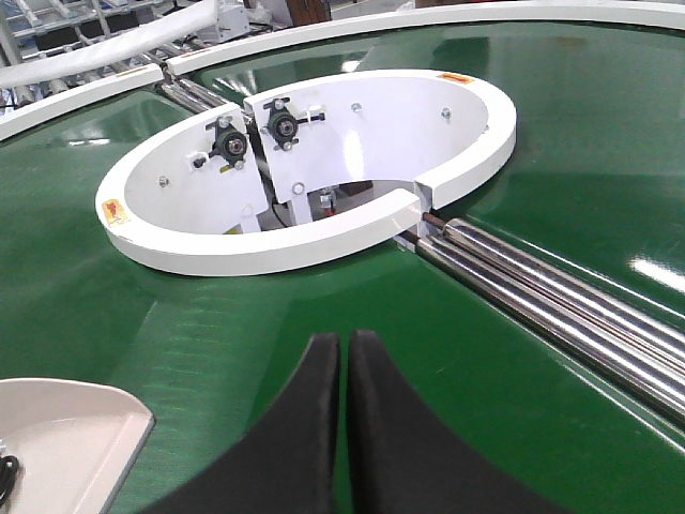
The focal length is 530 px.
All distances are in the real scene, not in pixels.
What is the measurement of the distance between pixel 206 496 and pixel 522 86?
1.026m

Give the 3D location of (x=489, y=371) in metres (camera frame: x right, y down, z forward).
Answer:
(0.120, 0.107, 0.436)

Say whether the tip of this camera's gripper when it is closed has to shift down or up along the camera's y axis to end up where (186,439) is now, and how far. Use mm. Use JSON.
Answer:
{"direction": "down", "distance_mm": 130}

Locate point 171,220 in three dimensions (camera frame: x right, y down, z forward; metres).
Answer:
(-0.287, -0.035, 0.893)

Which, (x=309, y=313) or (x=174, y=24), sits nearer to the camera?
(x=309, y=313)

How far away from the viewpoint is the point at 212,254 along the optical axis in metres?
0.586

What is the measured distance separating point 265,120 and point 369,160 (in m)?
0.228

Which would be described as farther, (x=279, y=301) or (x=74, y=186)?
(x=74, y=186)

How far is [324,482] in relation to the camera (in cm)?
7.0

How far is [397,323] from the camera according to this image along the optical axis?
500 mm

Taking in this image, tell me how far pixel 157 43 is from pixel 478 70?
3.947 feet

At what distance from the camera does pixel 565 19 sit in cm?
129.4

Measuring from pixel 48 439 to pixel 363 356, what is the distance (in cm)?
45.3

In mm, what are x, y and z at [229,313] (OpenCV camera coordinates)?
(-118, 76, 553)

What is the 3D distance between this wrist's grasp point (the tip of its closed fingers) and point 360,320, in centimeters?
39.3

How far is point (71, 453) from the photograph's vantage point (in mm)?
435

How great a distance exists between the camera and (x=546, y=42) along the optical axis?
1171 millimetres

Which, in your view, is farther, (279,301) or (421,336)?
(279,301)

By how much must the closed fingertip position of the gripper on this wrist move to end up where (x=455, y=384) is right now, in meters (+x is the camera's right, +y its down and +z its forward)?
(0.091, 0.087, 0.309)

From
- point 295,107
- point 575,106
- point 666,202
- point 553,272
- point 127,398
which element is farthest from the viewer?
point 295,107

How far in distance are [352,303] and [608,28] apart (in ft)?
3.324

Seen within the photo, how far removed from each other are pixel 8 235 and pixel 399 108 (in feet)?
2.302

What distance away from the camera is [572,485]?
0.348 metres

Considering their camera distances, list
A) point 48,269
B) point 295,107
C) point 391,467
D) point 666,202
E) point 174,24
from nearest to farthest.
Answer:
point 391,467
point 666,202
point 48,269
point 295,107
point 174,24

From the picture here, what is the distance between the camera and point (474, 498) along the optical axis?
2.39 inches

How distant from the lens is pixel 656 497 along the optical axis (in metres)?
0.332

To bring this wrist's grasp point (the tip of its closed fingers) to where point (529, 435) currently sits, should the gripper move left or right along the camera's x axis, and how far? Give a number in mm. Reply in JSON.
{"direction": "right", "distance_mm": 133}
